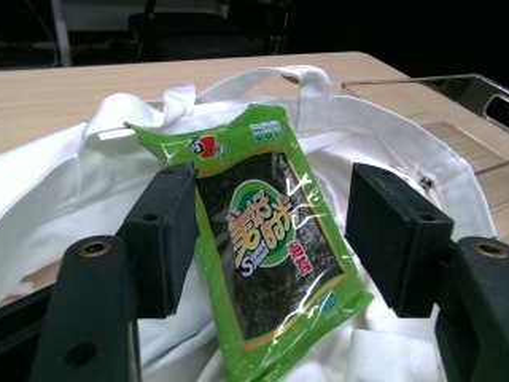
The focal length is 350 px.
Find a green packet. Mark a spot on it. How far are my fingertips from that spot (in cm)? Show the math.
Where the fingertips would meet: at (281, 197), depth ≈ 11.2 cm
Green packet: at (285, 285), depth ≈ 19.5 cm
Ahead = object depth - fingertip depth = 19.5 - 11.2 = 8.3 cm
Right of the fingertips ≈ 0.9 cm
Down from the fingertips ≈ 5.1 cm
Total distance = sqrt(ahead^2 + right^2 + down^2) = sqrt(8.3^2 + 0.9^2 + 5.1^2) = 9.8 cm
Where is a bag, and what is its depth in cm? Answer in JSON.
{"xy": [51, 194], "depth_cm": 15.8}
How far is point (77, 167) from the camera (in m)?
0.168
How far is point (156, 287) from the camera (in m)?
0.079
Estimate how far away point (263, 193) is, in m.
0.206
